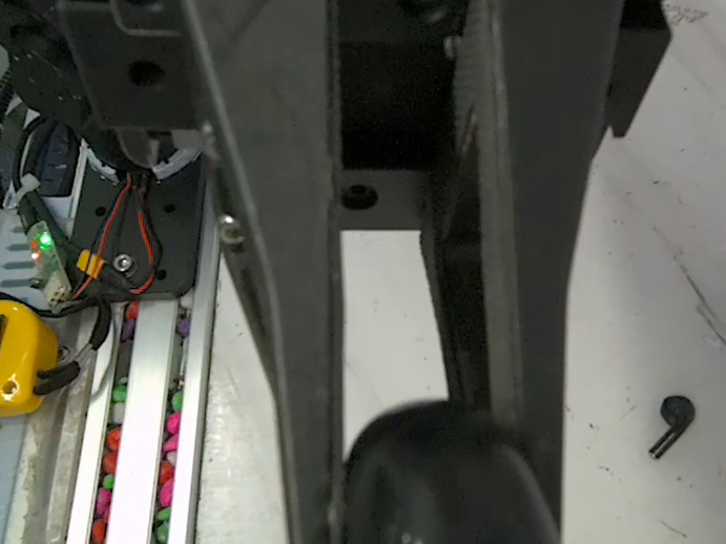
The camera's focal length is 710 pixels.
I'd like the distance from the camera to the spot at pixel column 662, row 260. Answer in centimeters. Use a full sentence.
Relative to the camera, the spot at pixel column 662, row 260 sits at a depth of 38.1 centimeters.
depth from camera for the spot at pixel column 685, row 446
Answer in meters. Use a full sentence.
In this image, the depth of the spot at pixel column 685, row 446 is roughly 0.339 meters.
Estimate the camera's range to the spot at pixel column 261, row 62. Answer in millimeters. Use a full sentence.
The camera is separated from the spot at pixel column 261, row 62 by 90 millimeters.
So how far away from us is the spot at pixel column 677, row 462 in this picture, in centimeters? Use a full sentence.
The camera sees the spot at pixel column 677, row 462 at a depth of 33.6 centimeters.
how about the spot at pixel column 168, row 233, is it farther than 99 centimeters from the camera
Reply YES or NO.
NO
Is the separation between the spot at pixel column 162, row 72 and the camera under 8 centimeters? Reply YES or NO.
NO
